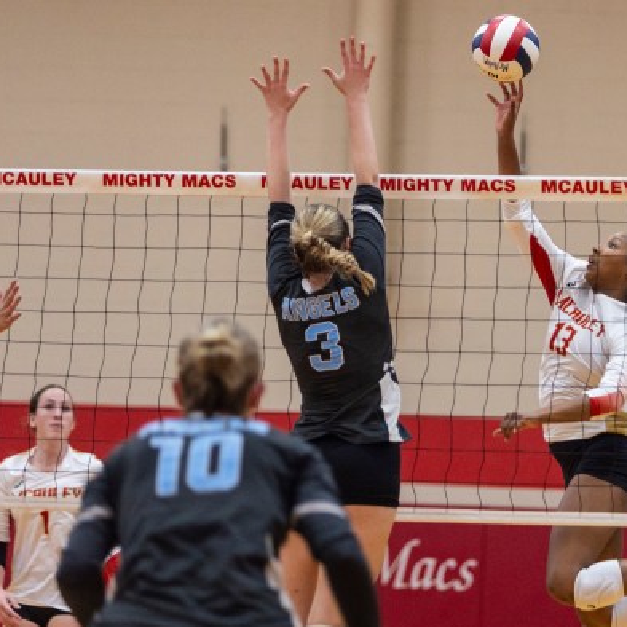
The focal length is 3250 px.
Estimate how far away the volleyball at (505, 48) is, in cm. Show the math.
Edge pixels: (470, 48), (540, 48)
Physical size ≈ 30.5 cm
Size in the image = 540 - 470 = 70 px
Distance = focal length * physical size / size in the image = 3250 * 30.5 / 70 = 1416.1 cm
